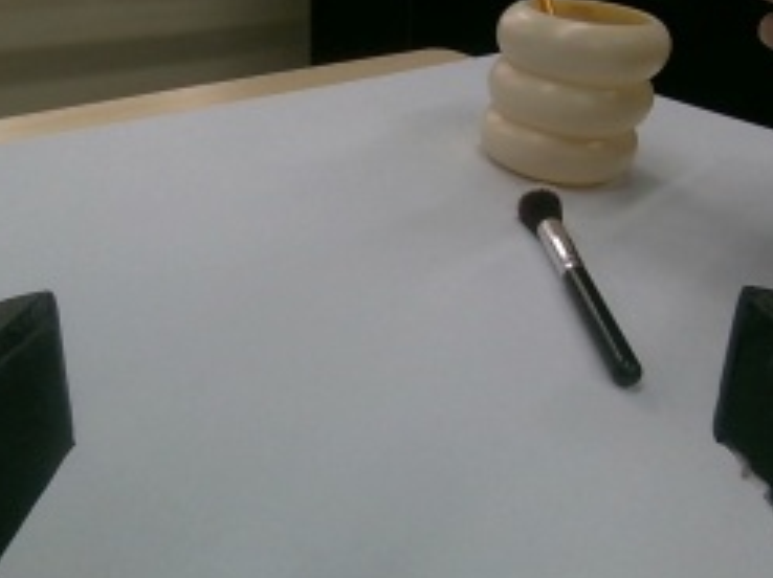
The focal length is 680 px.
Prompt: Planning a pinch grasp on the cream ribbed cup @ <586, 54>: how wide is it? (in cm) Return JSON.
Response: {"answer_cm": 9.6}

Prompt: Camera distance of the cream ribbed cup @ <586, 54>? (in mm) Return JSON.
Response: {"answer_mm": 385}

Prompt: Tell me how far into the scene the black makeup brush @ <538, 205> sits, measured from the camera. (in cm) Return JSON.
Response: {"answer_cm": 37.4}

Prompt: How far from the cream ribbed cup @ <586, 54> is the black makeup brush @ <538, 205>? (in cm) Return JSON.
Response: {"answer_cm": 9.3}

